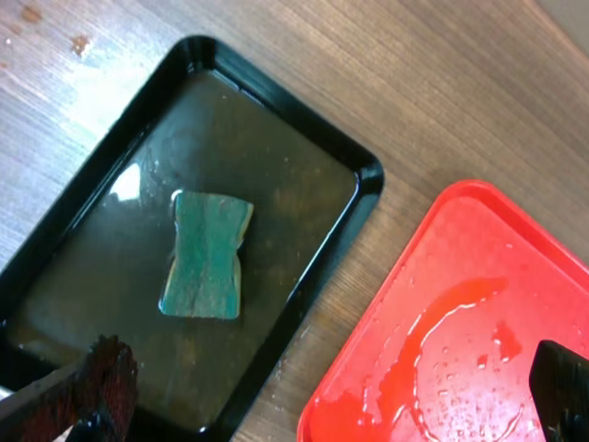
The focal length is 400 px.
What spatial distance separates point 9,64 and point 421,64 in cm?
33.1

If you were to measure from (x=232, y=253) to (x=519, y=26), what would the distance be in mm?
364

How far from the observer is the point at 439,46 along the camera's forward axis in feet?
1.21

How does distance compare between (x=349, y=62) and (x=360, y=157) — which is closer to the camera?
(x=360, y=157)

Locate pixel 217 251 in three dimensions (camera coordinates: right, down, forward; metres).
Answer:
(-0.056, 0.022, 0.303)

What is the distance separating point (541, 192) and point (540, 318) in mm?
129

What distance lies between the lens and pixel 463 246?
0.36 m

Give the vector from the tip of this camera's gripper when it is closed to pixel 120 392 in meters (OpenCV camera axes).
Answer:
(-0.047, 0.005, -0.001)

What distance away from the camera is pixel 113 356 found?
0.09m

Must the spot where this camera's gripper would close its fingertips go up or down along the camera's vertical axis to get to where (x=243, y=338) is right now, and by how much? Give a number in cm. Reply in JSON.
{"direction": "down", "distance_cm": 6.1}

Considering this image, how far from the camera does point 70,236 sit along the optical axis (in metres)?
0.31

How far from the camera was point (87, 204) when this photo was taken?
1.020 ft

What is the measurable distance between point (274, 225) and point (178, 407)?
160 millimetres

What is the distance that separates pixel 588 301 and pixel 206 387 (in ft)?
1.27

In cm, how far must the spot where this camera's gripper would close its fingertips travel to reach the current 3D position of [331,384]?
27.0

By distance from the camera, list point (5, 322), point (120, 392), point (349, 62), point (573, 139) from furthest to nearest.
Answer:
point (573, 139) > point (349, 62) > point (5, 322) > point (120, 392)

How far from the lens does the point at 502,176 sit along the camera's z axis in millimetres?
378

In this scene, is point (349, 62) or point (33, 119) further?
point (349, 62)

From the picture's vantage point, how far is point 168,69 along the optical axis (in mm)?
310

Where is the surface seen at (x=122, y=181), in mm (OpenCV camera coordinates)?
(-130, -30, 316)

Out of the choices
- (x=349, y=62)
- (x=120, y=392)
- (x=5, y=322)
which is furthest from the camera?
(x=349, y=62)

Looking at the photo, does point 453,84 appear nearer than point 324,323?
No

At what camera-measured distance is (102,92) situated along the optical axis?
1.038 ft

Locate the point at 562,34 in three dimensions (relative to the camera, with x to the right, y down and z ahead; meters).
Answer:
(0.282, -0.197, 0.391)

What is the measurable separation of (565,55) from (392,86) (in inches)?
8.14

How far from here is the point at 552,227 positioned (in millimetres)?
387

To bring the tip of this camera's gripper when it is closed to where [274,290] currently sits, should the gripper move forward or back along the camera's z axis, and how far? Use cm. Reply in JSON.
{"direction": "forward", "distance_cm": 23.9}
